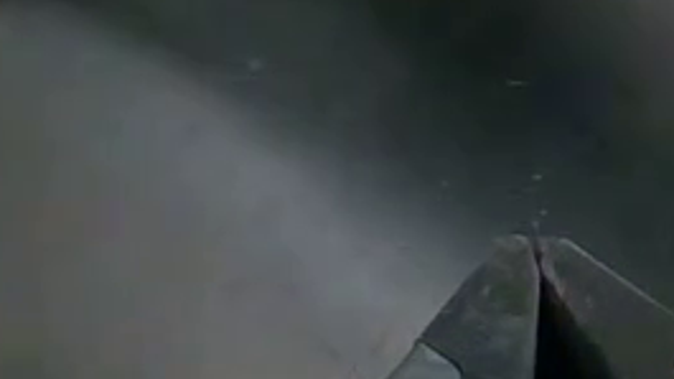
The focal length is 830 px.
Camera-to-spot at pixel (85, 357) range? approx. 34.9 cm
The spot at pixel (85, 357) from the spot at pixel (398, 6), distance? approx. 19.0 cm
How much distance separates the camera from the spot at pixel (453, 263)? approx. 29.0 cm
